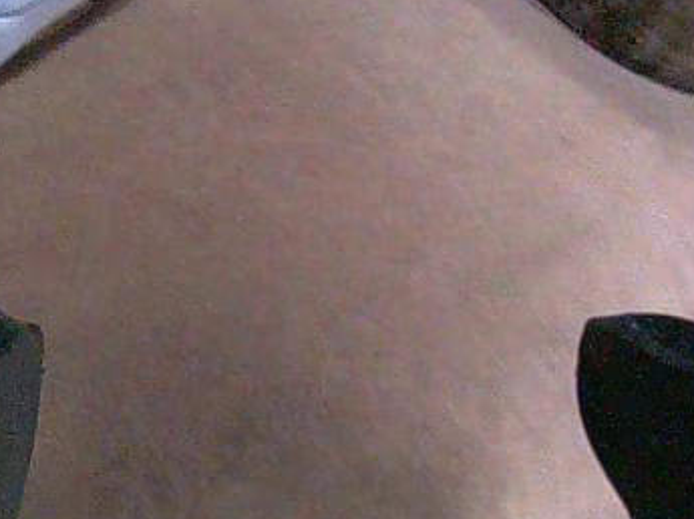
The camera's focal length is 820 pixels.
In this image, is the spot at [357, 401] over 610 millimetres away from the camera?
No
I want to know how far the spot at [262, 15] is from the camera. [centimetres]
44.9
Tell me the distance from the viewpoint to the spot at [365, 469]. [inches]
12.7
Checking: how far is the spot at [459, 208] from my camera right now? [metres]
0.399
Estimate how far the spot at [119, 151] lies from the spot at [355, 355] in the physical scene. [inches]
5.6
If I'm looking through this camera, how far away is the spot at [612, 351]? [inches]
3.9
